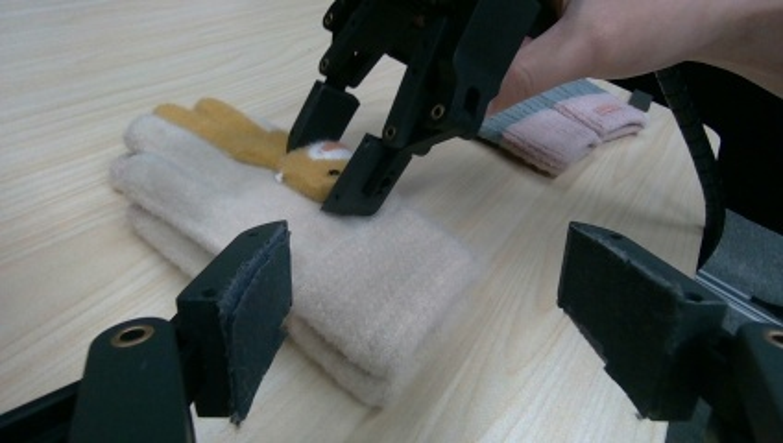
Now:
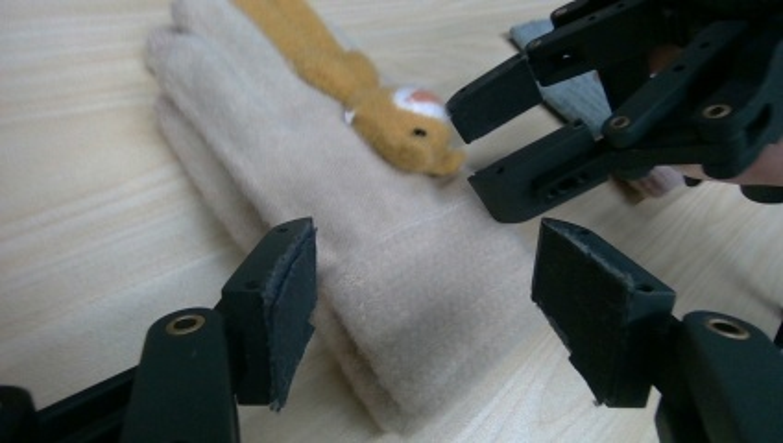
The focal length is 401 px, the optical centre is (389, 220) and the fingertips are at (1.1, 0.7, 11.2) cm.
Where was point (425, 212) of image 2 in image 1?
[356, 227]
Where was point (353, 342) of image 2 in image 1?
[322, 336]
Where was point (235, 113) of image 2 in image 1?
[189, 197]
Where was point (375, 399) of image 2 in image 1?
[354, 380]
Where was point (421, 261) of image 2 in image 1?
[359, 261]
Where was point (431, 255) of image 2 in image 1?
[366, 256]
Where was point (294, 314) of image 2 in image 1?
[260, 323]
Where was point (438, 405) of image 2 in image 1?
[399, 362]
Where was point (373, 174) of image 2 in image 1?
[307, 210]
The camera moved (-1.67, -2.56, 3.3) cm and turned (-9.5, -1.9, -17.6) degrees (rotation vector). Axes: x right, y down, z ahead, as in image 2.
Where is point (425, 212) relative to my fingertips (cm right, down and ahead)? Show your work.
In image 1: (356, 227)
Lens distortion: small
With the camera's turn undone = (356, 227) rotated by (9.5, 1.9, 17.6) degrees = (378, 153)
Shift in y = 153 - 212 = -59 px
Pixels from centre = 153 - 220 = -67 px
Depth = (focal length * move down - pixels from centre * move ahead) / shift = (401 * (-2.56) - (-67) * 3.3) / (-59) = (-1026.56 - (-221.1)) / (-59) = -805.46 / (-59) = 13.7 cm
Right of the camera = (x - centre x) * depth / focal length = (425 - 389) * 13.7 / 401 = 1.2 cm
Down from the camera = (y - centre y) * depth / focal length = (212 - 220) * 13.7 / 401 = -0.3 cm
Offset = (right, down, depth) - fingertips = (1.2, -0.3, 13.7) - (1.1, 0.7, 11.2) = (0.1, -1.0, 2.5) cm
Would closing now pinch that exact spot? no
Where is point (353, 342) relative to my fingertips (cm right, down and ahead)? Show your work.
In image 1: (322, 336)
Lens distortion: small
With the camera's turn undone = (322, 336) rotated by (9.5, 1.9, 17.6) degrees = (316, 245)
Shift in y = 245 - 342 = -97 px
Pixels from centre = 245 - 220 = 25 px
Depth = (focal length * move down - pixels from centre * move ahead) / shift = (401 * (-2.56) - 25 * 3.3) / (-97) = (-1026.56 - 82.5) / (-97) = -1109.06 / (-97) = 11.4 cm
Right of the camera = (x - centre x) * depth / focal length = (353 - 389) * 11.4 / 401 = -1.0 cm
Down from the camera = (y - centre y) * depth / focal length = (342 - 220) * 11.4 / 401 = 3.5 cm
Offset = (right, down, depth) - fingertips = (-1.0, 3.5, 11.4) - (1.1, 0.7, 11.2) = (-2.1, 2.8, 0.2) cm
Would closing now pinch that exact spot? no
